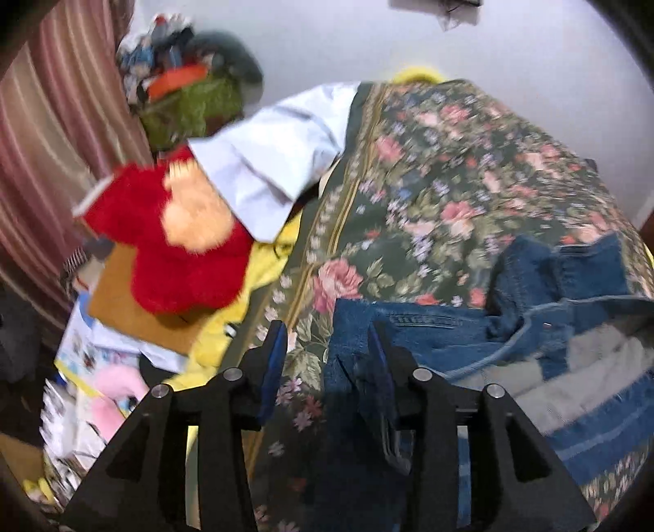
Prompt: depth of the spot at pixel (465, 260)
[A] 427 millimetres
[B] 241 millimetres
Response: B

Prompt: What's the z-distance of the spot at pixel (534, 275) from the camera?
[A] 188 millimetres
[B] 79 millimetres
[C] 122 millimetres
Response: A

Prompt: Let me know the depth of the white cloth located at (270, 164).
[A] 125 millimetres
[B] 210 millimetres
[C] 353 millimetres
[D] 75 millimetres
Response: C

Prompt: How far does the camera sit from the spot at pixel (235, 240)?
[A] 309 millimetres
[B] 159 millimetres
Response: A

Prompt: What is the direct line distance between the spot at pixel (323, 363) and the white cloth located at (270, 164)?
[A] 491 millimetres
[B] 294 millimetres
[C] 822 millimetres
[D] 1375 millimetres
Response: B

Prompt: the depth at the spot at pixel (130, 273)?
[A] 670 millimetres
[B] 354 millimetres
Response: B

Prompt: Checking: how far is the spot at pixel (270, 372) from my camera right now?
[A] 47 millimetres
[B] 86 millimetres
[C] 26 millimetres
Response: B

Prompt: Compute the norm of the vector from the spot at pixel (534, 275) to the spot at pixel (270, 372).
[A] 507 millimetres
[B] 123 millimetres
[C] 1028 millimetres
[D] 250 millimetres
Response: D

